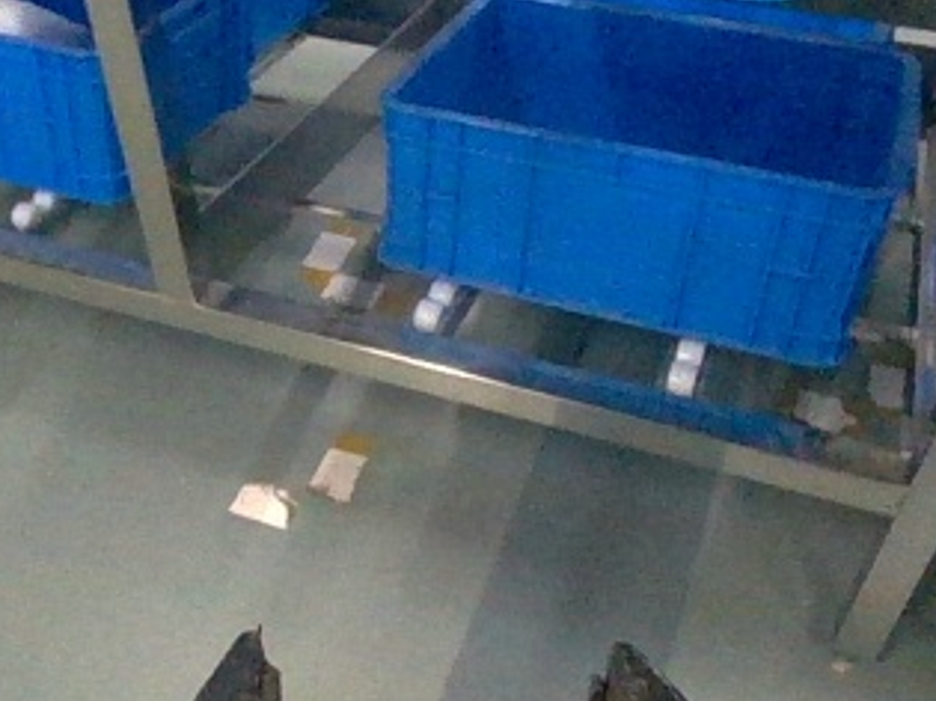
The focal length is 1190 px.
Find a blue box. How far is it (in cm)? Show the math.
Location: (658, 170)
Opposite edges: (388, 136), (891, 212)
Size in the image = √((891 - 388)² + (212 - 136)²) = 509 px
Real size ≈ 40.9 cm
Distance from the camera = focal length · real size / size in the image = 1190 · 40.9 / 509 = 95.6 cm
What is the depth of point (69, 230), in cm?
130.2
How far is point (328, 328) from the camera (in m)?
1.084
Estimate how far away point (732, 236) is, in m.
0.962
